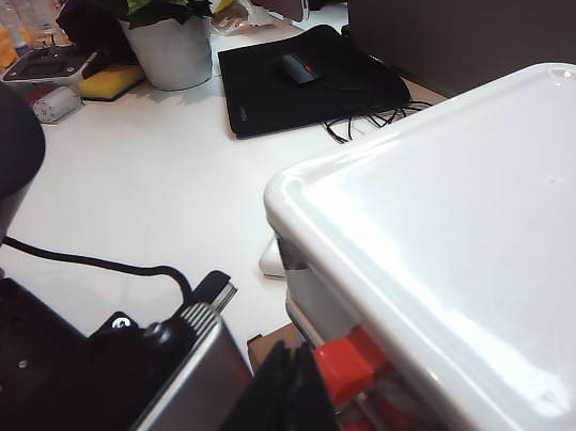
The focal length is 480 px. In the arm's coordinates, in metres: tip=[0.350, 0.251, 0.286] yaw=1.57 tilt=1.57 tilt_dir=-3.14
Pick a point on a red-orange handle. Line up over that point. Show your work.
Red-orange handle: at (349, 367)
Spot straight below the gripper: (301, 412)
Offset right in the image ~ 0.010 m
Offset up in the image ~ 0.025 m
Image right, in the arm's axes = (cos(yaw), sin(yaw)) = (cos(1.57), sin(1.57)) = (0.001, 1.000)
Image up, in the arm's axes = (-sin(yaw), cos(yaw)) = (-1.000, 0.001)
Move = offset right * image right + offset up * image up = 0.010 * (0.001, 1.000) + 0.025 * (-1.000, 0.001) = (-0.025, 0.010) m
Goal = tip + move = (0.350, 0.251) + (-0.025, 0.010) = (0.325, 0.261) m
Distance to move = sqrt((-0.025)**2 + 0.010**2) = 0.027 m
Lined up before moving (within 0.02 m)? 0.027 >= 0.02, so no
